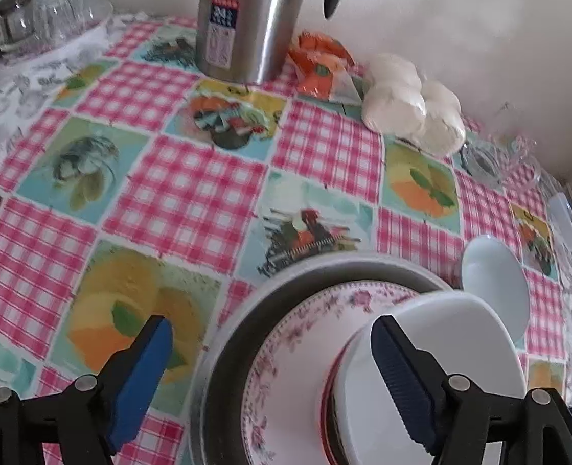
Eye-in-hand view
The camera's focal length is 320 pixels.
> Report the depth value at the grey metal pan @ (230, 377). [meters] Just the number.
0.165
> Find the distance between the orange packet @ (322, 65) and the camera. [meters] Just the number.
0.360
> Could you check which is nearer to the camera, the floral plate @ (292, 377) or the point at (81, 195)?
floral plate @ (292, 377)
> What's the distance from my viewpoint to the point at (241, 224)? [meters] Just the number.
0.277
